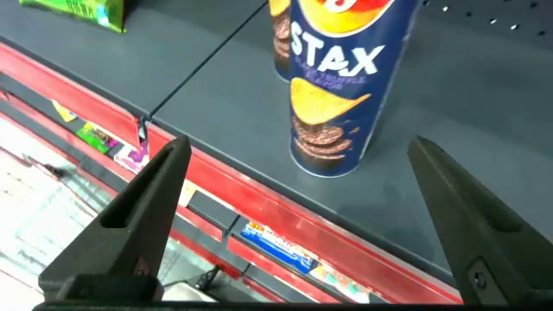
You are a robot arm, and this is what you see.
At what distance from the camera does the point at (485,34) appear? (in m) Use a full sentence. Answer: The estimated depth of the point at (485,34) from the camera is 0.336 meters.
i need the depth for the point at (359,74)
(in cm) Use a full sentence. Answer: From the lens, the point at (359,74) is about 13.7 centimeters away.
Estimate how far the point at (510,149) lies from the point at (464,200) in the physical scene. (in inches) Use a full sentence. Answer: From the point at (464,200) to the point at (510,149) it is 9.0 inches.
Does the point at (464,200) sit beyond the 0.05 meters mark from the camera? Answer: Yes
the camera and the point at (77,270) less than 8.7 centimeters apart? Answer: Yes
